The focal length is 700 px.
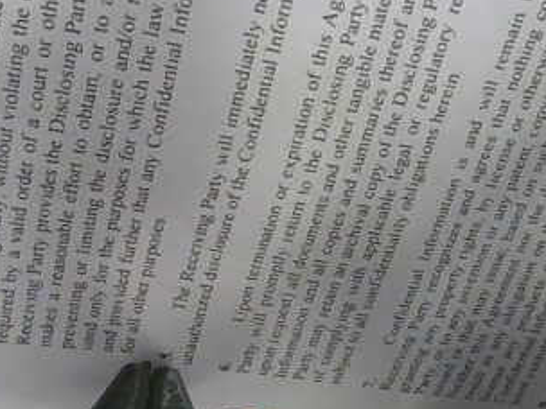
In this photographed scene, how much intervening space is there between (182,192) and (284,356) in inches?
1.77

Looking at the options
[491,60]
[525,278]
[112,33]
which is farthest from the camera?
[525,278]

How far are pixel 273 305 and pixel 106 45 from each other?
0.203 ft

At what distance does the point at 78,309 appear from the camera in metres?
0.13

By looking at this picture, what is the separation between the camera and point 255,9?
12.0cm

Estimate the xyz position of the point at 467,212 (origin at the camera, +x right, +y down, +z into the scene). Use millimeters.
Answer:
(39, 2, 148)

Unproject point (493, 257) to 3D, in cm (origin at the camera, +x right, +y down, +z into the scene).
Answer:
(4.6, 1.2, 15.5)

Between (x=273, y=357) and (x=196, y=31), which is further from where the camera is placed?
(x=273, y=357)

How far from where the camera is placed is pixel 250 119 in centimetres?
12.7

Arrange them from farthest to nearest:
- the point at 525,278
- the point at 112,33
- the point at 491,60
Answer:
1. the point at 525,278
2. the point at 491,60
3. the point at 112,33

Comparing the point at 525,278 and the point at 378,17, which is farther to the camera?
the point at 525,278

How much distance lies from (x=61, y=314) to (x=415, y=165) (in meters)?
0.07

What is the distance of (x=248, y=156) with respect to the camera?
130 mm

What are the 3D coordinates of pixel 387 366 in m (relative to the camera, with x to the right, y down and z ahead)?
(0.025, 0.037, 0.159)

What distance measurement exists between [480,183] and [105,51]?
78 mm

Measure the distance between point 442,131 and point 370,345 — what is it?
0.05 m

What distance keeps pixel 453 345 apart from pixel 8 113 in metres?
0.11

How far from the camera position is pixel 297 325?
0.15m

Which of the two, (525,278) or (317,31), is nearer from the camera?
(317,31)

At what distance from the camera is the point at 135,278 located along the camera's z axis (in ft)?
0.44

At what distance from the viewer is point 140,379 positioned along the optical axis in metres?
0.13

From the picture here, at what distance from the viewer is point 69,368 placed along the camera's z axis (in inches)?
5.45

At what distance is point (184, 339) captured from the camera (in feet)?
0.47
